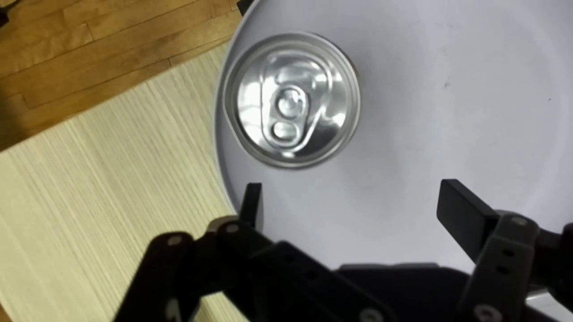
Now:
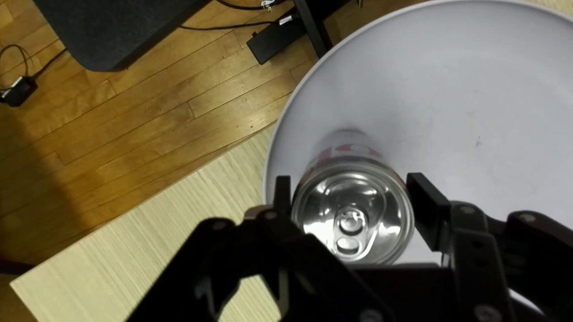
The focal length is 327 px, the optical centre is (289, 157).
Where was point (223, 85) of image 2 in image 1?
[207, 46]
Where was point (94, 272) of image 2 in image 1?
[22, 185]
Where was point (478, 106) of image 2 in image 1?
[452, 43]
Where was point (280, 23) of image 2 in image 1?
out of view
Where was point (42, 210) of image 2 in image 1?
hidden
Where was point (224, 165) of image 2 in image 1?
[176, 79]
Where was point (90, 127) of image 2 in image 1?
[62, 72]
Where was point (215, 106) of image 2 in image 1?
hidden
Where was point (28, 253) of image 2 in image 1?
out of view
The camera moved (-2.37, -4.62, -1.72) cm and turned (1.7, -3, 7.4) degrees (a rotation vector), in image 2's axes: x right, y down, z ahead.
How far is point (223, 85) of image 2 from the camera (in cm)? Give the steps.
Same point in image 1: (207, 46)
Lens distortion: small
With the camera's turn undone = (207, 46) rotated by (-1.7, 3, -7.4) degrees = (213, 68)
Parallax in y = 68 - 85 = -17 px
Pixels from centre = 68 - 157 = -89 px
Depth = (focal length × move down - pixels from centre × move ahead) / parallax = (327 × (-4.62) - (-89) × (-1.72)) / (-17) = (-1510.74 - 153.08) / (-17) = -1663.82 / (-17) = 97.9 cm
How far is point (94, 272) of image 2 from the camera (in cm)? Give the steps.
Same point in image 1: (22, 185)
Lens distortion: small
With the camera's turn undone = (22, 185) rotated by (-1.7, 3, -7.4) degrees = (54, 225)
Parallax in y = 225 - 272 = -47 px
Pixels from centre = 225 - 157 = 68 px
Depth = (focal length × move down - pixels from centre × move ahead) / parallax = (327 × (-4.62) - 68 × (-1.72)) / (-47) = (-1510.74 - (-116.96)) / (-47) = -1393.78 / (-47) = 29.7 cm
